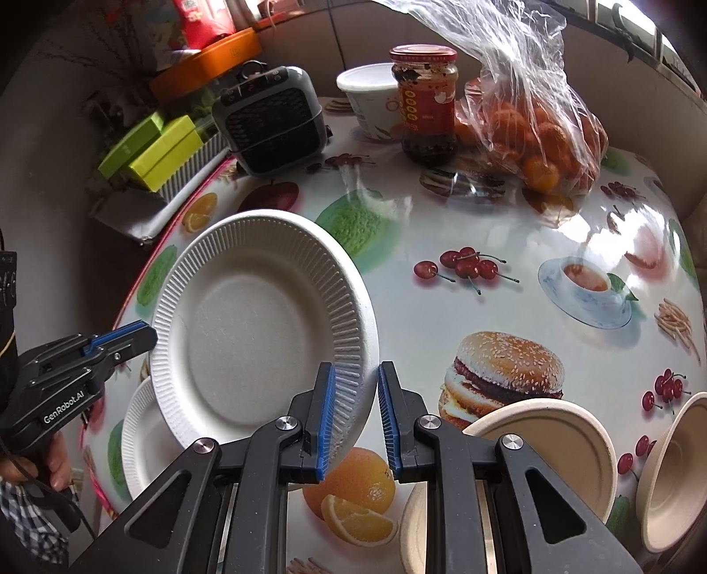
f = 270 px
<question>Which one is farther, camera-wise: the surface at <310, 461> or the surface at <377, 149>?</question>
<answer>surface at <377, 149></answer>
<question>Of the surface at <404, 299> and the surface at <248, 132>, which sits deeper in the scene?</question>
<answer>surface at <248, 132></answer>
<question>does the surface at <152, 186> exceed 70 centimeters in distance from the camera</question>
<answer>no</answer>
